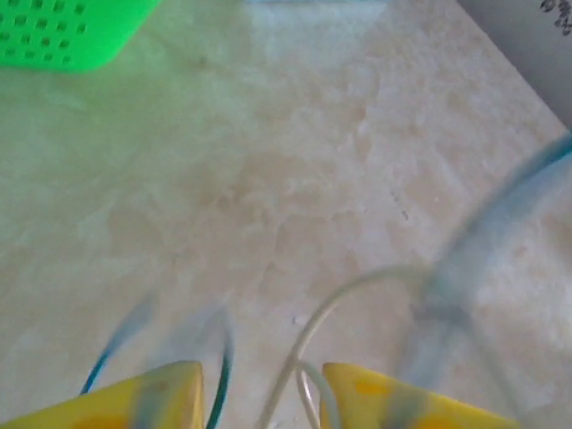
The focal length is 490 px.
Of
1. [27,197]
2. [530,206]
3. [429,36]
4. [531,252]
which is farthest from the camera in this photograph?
[429,36]

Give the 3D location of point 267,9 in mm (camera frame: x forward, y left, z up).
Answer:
(334, 13, 141)

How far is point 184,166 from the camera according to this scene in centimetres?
23.3

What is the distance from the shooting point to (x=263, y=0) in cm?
33.6

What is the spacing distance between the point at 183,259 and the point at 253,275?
0.035 metres

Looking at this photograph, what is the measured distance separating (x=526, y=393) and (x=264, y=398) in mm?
177

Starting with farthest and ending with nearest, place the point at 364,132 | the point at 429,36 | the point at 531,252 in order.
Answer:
the point at 429,36, the point at 531,252, the point at 364,132

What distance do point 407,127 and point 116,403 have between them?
322 mm

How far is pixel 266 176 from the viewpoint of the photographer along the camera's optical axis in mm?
259

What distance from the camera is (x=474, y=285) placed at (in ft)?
1.026

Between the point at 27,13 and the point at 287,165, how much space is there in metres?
0.147

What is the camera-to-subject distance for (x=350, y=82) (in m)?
0.346

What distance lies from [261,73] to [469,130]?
20.0 centimetres

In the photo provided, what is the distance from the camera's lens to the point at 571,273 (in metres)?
0.388

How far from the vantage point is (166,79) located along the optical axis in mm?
253

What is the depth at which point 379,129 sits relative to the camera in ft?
1.108

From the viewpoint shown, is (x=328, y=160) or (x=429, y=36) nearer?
(x=328, y=160)

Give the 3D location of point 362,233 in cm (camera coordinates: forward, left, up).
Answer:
(27.9, -4.3, -1.1)

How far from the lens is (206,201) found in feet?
0.756

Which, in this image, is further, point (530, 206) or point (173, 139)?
point (530, 206)

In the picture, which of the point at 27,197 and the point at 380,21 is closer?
the point at 27,197

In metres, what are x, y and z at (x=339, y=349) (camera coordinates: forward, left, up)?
(0.233, -0.025, -0.064)

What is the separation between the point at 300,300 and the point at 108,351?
93 millimetres
